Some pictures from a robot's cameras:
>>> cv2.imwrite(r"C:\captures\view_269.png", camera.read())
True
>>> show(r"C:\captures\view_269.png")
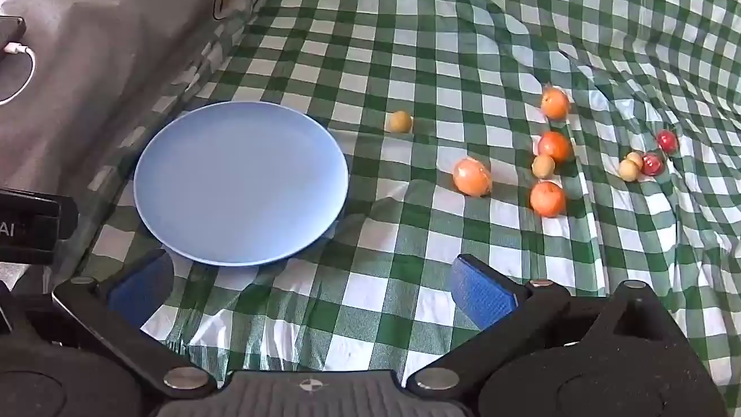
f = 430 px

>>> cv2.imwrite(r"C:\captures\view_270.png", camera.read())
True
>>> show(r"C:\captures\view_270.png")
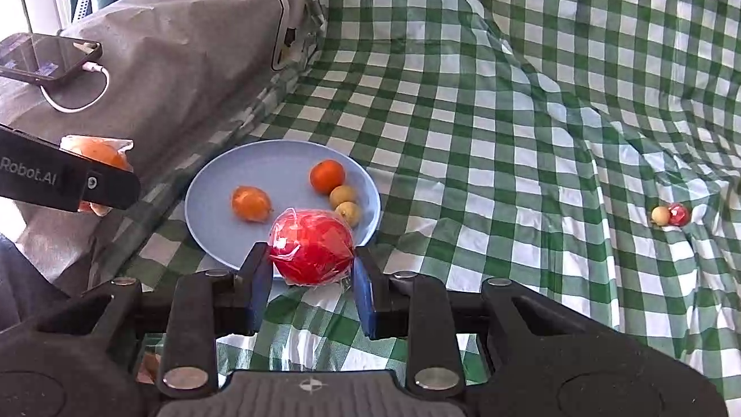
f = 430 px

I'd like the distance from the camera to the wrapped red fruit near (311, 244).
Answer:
125 mm.
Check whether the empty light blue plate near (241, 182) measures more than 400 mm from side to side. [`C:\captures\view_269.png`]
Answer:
Nope.
